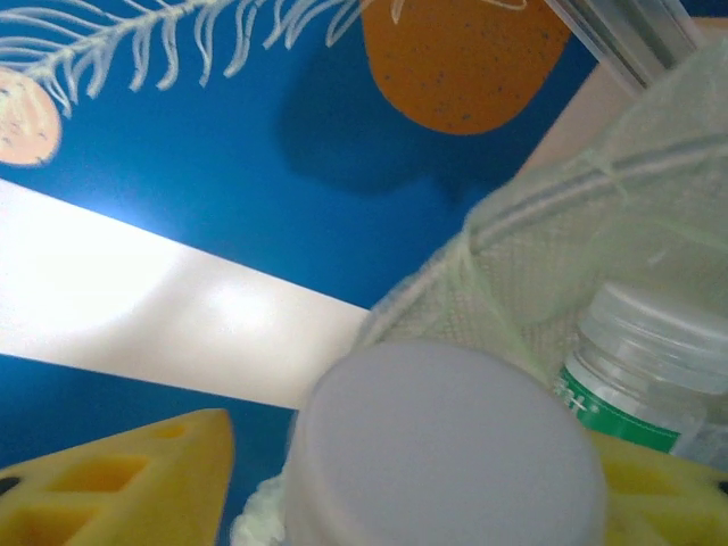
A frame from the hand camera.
Between the point at column 378, row 89 and the pale-capped bottle at pixel column 445, row 454, the lens is nearest to the pale-capped bottle at pixel column 445, row 454.
The camera's distance to the point at column 159, row 32 comes out to 22.9 centimetres.
The distance separating the pale-capped bottle at pixel column 445, row 454 and the point at column 413, row 208 is roughly 29.0 centimetres.
Of the two, the point at column 413, row 208 and the point at column 614, row 292, the one nearest the camera is the point at column 614, row 292.
Relative to the camera, the point at column 263, row 30 sits at a depth of 24.3 centimetres.
The distance between the lens and the point at column 167, row 81 is 24.2 centimetres.
Along the camera's viewing axis, the point at column 203, row 283 is 31.5 centimetres out.
